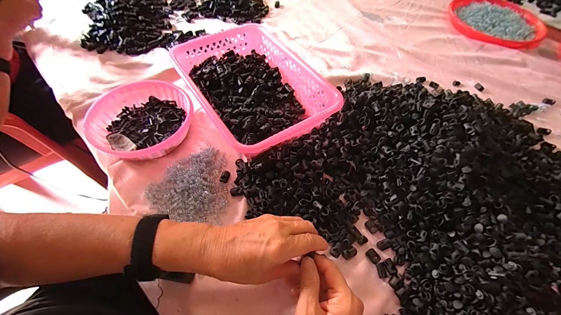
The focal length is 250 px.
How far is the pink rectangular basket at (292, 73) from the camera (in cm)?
48.4
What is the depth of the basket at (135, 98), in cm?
44.2
